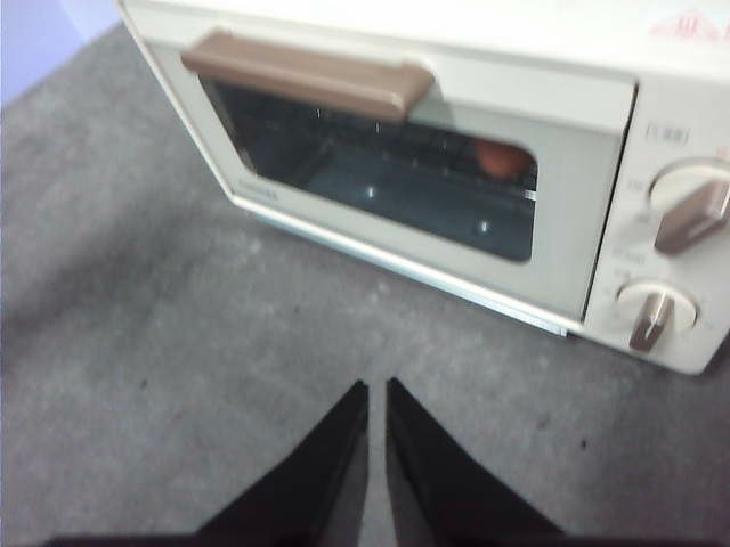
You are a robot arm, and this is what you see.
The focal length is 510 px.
The surface at column 79, row 247 and the surface at column 324, row 449: distance?
A) 48 centimetres
B) 102 centimetres
A) 48 centimetres
How far off is the surface at column 324, row 449 from whoever took this picture?
A) 21 centimetres
B) 14 centimetres
C) 9 centimetres
C) 9 centimetres
Does the surface at column 243, row 433 fall at a range of less than 74 centimetres from the camera?
A) Yes
B) No
A) Yes
What's the z-distance of the surface at column 224, row 472 from the camera?
A) 20 centimetres
B) 8 centimetres
C) 33 centimetres
D) 13 centimetres
C) 33 centimetres
If you measured from the camera, would the surface at column 90, row 65 or the surface at column 66, row 163 be closer?
A) the surface at column 66, row 163
B) the surface at column 90, row 65
A) the surface at column 66, row 163
